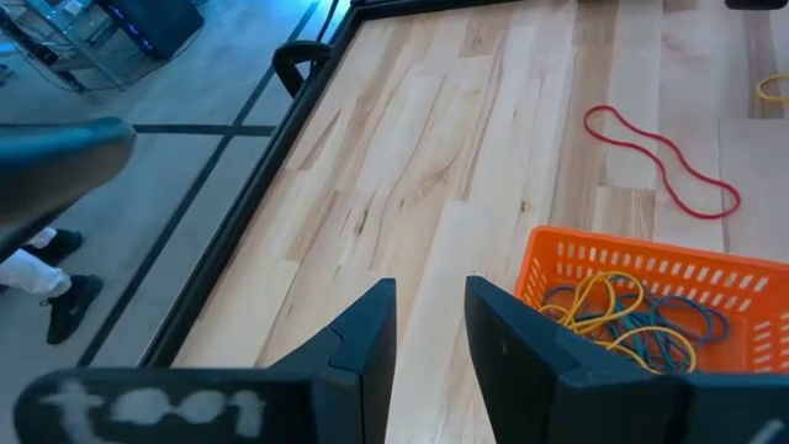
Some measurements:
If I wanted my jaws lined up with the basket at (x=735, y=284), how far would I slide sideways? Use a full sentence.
To be in line with the basket, the fingertips should slide 19.7 centimeters to the right.

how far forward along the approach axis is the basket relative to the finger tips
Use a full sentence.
The remaining forward travel before the fingers are even with the basket is 12.0 centimeters.

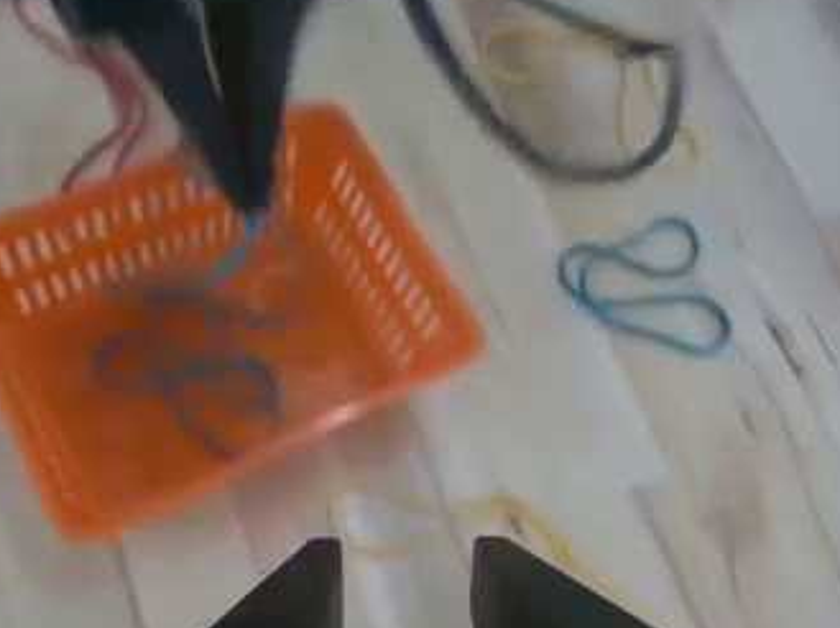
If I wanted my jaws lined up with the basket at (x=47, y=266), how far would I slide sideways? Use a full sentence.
To be in line with the basket, the fingertips should slide 11.4 centimeters to the left.

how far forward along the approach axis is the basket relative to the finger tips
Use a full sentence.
The remaining forward travel before the fingers are even with the basket is 20.5 centimeters.

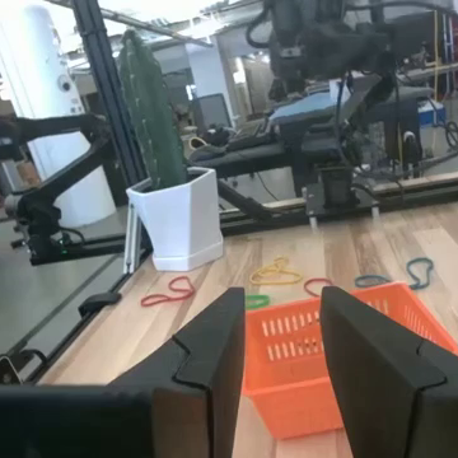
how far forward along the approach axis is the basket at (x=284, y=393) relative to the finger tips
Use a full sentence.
The remaining forward travel before the fingers are even with the basket at (x=284, y=393) is 12.6 centimeters.

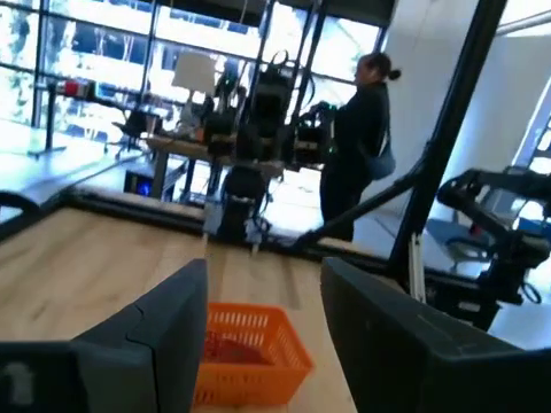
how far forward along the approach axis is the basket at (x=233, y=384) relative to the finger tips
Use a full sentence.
The remaining forward travel before the fingers are even with the basket is 18.3 centimeters.

